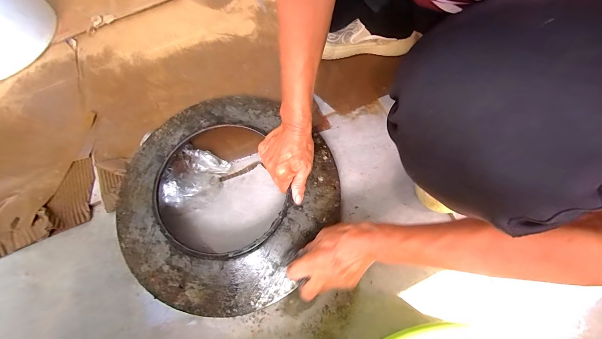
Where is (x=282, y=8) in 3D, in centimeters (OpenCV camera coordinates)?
(-2.2, -19.2, 30.6)

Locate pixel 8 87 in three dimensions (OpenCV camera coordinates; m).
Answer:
(-0.623, -0.175, 0.548)

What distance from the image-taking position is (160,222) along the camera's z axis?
1.277 ft

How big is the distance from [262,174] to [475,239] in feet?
1.101

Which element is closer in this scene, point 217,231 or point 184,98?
point 217,231

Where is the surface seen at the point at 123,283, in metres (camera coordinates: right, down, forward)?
(-0.286, 0.183, 0.413)

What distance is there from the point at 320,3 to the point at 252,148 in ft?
0.890

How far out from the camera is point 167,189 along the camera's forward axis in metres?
0.421

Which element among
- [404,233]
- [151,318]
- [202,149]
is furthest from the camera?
[202,149]

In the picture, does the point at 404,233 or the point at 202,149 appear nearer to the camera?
the point at 404,233

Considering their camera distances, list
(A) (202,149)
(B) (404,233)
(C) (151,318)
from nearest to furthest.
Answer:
(B) (404,233)
(C) (151,318)
(A) (202,149)

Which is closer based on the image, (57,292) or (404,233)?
(404,233)

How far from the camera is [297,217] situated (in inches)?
15.78

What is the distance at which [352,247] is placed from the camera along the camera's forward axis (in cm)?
33.5

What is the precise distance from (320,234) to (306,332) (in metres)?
0.154

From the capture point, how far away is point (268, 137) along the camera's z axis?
414 mm

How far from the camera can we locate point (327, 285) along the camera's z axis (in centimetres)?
34.3

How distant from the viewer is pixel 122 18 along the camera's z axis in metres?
0.605

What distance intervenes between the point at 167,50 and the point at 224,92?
0.613ft

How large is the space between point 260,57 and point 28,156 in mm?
480

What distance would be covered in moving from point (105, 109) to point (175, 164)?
0.225 meters

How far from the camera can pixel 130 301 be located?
15.97 inches

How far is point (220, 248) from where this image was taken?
0.435 m
